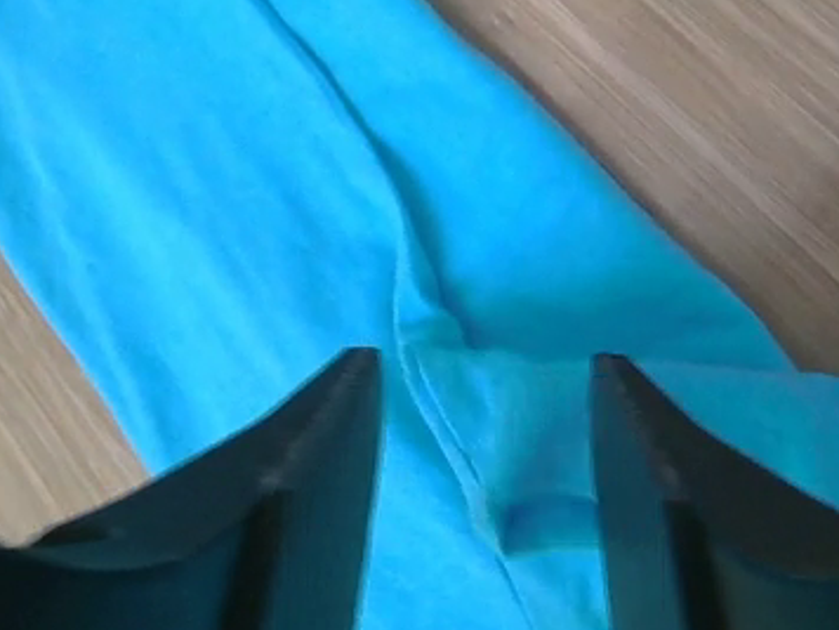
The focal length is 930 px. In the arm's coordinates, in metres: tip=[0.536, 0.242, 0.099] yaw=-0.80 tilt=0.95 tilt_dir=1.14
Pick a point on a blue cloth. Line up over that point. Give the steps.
Blue cloth: at (241, 163)
Where the gripper would land: (629, 331)
Offset right in the picture ~ -0.117 m
Offset up in the picture ~ 0.044 m
Picture right, in the arm's axes = (cos(yaw), sin(yaw)) = (cos(-0.80), sin(-0.80)) = (0.697, -0.717)
Picture up, in the arm's axes = (-sin(yaw), cos(yaw)) = (0.717, 0.697)
Move = offset right * picture right + offset up * picture up = -0.117 * (0.697, -0.717) + 0.044 * (0.717, 0.697) = (-0.050, 0.115) m
New position = tip + move = (0.536, 0.242) + (-0.050, 0.115) = (0.486, 0.357) m
Length of the move = sqrt((-0.050)**2 + 0.115**2) = 0.125 m
Lined up before moving (within 0.02 m)? 0.125 >= 0.02, so no
